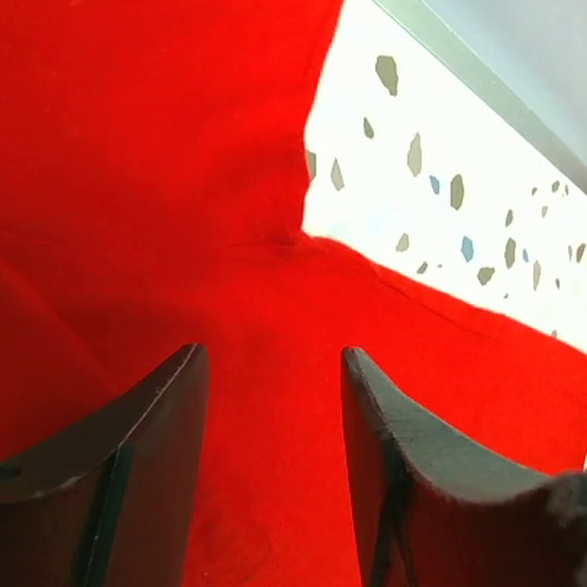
> Test item: indicate whether the red cloth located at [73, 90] is located left or right of the gripper.
left
> Ignoring left-right and up-down, how far ahead of the fingers along the gripper's axis is the red cloth? (in centimetres)
~5.8 cm
